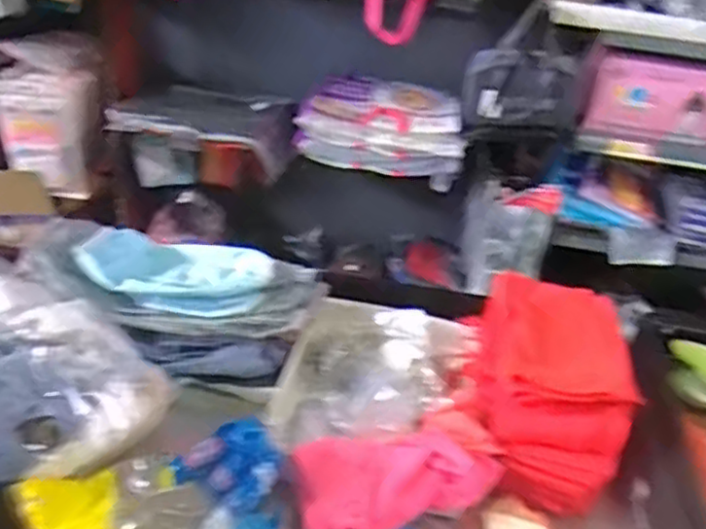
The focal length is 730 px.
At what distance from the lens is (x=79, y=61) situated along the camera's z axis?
75.60 inches

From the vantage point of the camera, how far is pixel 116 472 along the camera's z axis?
2.582 ft

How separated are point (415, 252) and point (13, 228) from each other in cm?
120.1

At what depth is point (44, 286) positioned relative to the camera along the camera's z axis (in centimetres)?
104.2

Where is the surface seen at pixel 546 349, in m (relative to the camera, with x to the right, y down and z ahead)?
(0.258, 0.114, 0.975)

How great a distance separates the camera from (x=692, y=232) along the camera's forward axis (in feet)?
5.83

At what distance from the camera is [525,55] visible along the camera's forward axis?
1604 mm

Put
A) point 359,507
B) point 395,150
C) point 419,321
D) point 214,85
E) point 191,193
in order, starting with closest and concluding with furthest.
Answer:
point 359,507 < point 419,321 < point 395,150 < point 214,85 < point 191,193

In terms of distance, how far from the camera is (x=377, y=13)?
62.26 inches

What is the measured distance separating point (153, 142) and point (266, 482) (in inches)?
57.25

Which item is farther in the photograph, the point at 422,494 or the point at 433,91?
the point at 433,91

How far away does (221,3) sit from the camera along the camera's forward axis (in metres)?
1.83

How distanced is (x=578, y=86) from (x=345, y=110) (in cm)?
58.4

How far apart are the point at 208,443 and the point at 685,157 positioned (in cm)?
139.9

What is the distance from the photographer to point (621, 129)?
1.74 metres

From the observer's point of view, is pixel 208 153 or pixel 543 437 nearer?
pixel 543 437

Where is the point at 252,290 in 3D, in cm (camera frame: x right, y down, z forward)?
(-14.7, 3.8, 106.4)

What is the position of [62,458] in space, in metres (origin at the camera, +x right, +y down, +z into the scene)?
(-0.311, 0.208, 0.782)

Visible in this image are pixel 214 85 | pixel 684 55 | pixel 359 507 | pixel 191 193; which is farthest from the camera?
pixel 191 193

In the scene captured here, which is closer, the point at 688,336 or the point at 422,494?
the point at 422,494

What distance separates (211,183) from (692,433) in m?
1.61

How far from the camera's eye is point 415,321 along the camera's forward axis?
1057 mm

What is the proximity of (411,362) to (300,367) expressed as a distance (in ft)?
0.54
